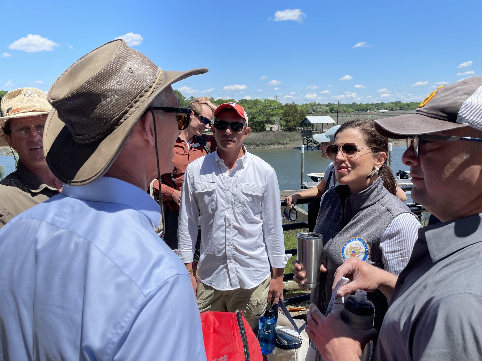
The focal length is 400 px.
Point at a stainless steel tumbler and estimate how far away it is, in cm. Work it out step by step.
Position in the image: (310, 256)
Edges: (308, 232), (312, 288)
Apparent size = sqrt((312 - 308)^2 + (288 - 232)^2) = 56 px
Physical size: about 17.7 cm
Distance = focal length * physical size / apparent size = 400 * 17.7 / 56 = 126.4 cm
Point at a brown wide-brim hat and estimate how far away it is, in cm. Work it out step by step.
Position in the image: (100, 108)
Edges: (52, 171), (143, 55)
Apparent size = sqrt((143 - 52)^2 + (171 - 55)^2) = 147 px
Physical size: about 29.0 cm
Distance = focal length * physical size / apparent size = 400 * 29.0 / 147 = 78.9 cm
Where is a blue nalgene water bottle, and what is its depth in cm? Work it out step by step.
Position in the image: (267, 331)
Edges: (265, 354), (271, 301)
Apparent size = sqrt((271 - 265)^2 + (354 - 301)^2) = 53 px
Physical size: about 18.9 cm
Distance = focal length * physical size / apparent size = 400 * 18.9 / 53 = 142.6 cm
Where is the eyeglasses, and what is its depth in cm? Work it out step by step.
Position in the image: (344, 149)
Edges: (326, 151), (369, 149)
Apparent size = sqrt((369 - 326)^2 + (151 - 149)^2) = 43 px
Physical size: about 14.9 cm
Distance = focal length * physical size / apparent size = 400 * 14.9 / 43 = 138.6 cm
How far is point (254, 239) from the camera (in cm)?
169.6
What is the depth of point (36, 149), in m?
1.389
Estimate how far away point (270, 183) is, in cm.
173.2
